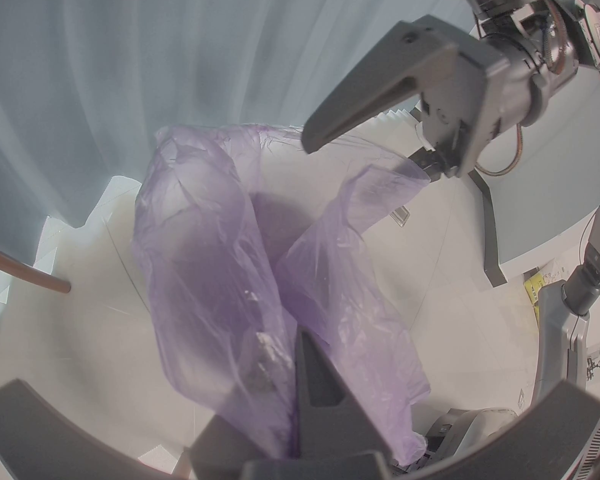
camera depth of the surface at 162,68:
8.7 inches
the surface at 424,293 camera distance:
24.2 inches
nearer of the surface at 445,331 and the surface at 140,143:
the surface at 140,143
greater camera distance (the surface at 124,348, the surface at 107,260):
the surface at 107,260
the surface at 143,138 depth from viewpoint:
10.4 inches
